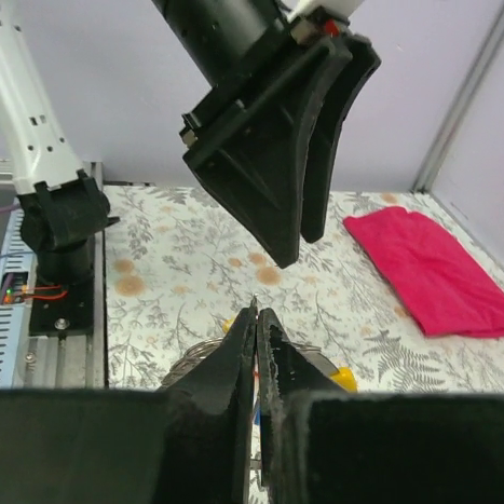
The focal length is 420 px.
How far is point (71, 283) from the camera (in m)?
0.535
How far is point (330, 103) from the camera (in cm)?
25.0
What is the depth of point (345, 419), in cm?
3.3
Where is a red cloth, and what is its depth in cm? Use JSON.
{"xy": [437, 275], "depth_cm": 70.4}
